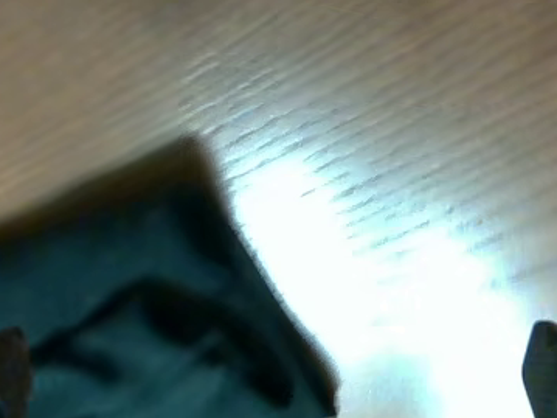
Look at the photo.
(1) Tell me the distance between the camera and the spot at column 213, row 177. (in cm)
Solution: 16.3
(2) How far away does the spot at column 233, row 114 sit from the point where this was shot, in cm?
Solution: 15.1
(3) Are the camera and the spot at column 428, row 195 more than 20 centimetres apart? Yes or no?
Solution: no
